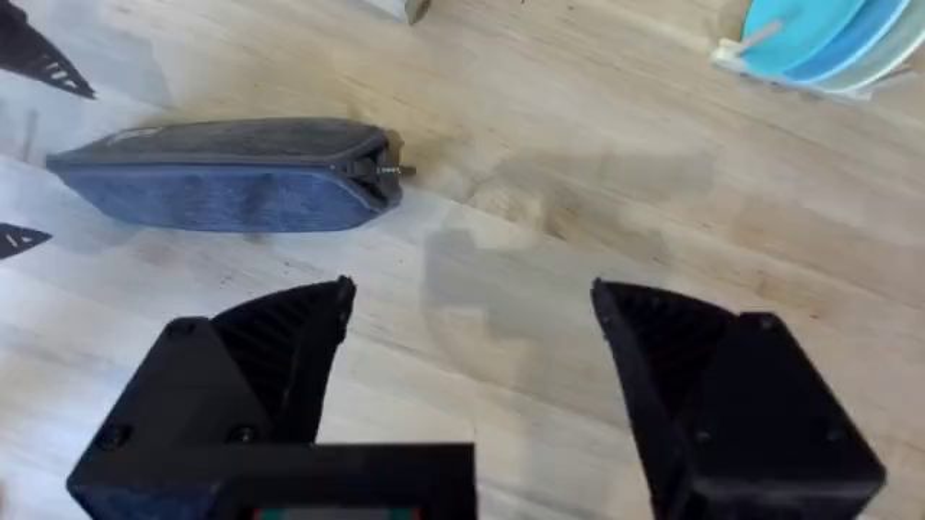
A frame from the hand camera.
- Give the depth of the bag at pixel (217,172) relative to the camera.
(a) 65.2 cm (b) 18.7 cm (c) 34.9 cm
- (c)
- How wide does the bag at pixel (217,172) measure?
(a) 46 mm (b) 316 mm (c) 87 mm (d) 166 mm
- (c)
